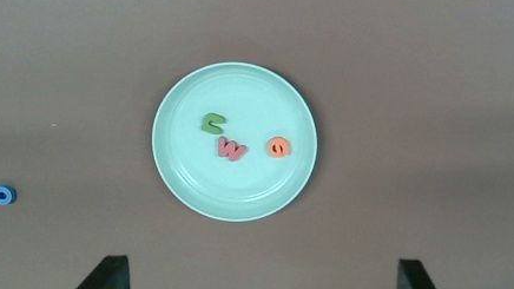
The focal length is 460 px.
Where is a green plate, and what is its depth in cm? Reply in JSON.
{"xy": [213, 186], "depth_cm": 57.7}
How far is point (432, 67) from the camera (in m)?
0.55
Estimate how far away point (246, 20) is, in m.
0.55
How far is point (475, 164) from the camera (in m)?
0.57
